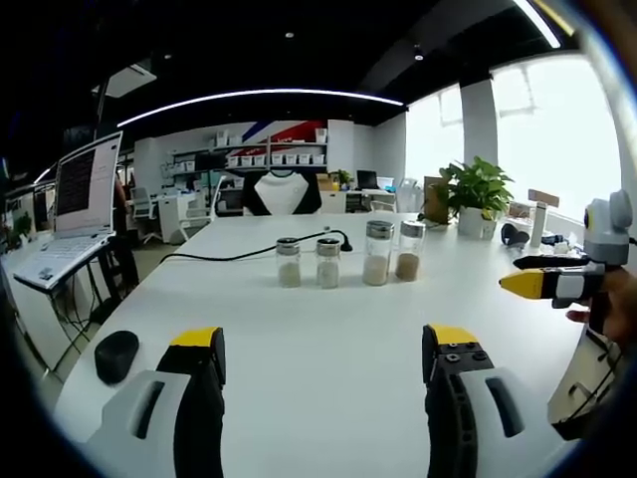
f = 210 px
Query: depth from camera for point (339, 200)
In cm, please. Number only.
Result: 296.1
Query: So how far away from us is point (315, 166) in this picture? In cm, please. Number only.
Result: 494.2
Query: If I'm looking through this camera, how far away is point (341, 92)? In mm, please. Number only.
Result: 3130
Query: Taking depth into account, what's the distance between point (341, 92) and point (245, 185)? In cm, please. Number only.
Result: 314.5
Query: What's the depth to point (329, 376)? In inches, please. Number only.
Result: 7.9
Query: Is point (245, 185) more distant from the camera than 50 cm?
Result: Yep.
